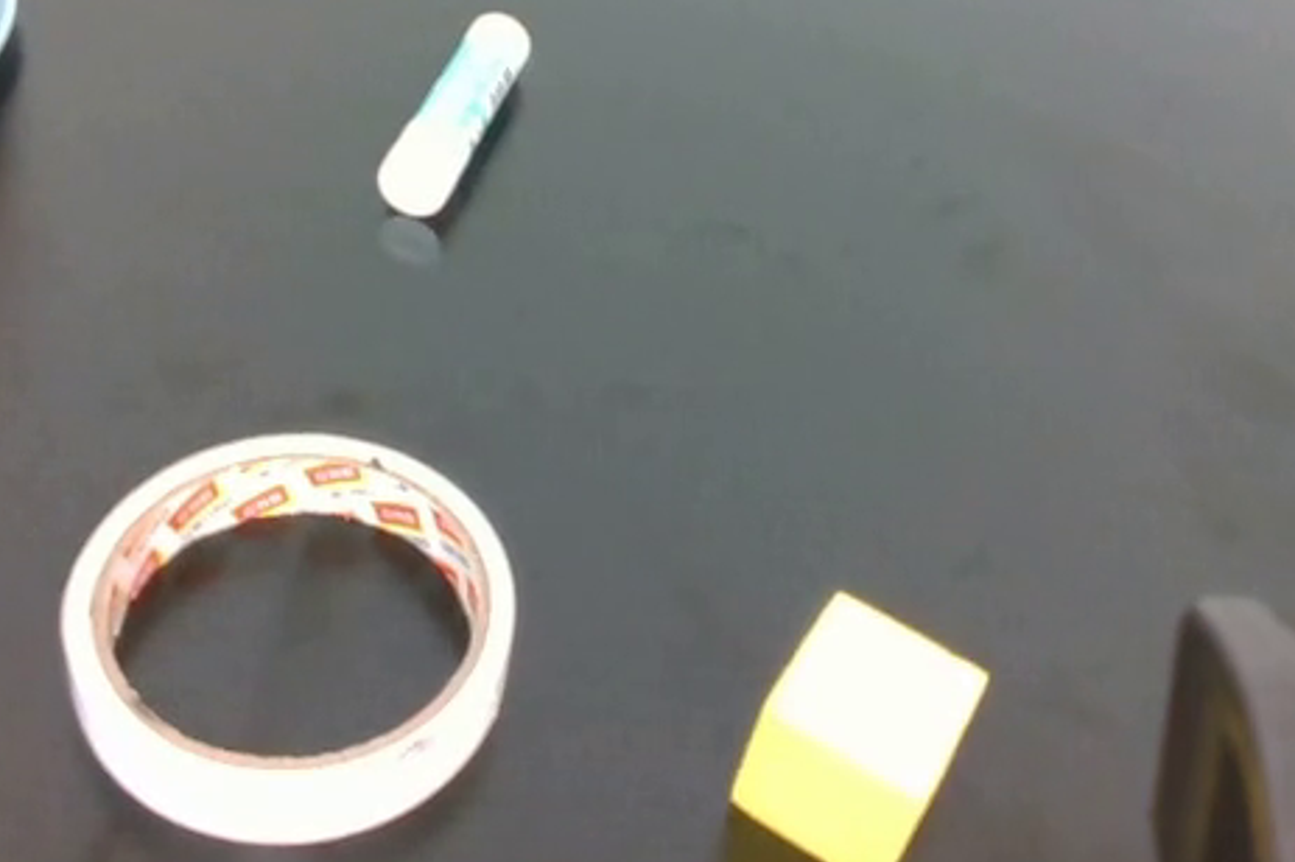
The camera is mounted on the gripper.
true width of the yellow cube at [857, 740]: 3.6 cm
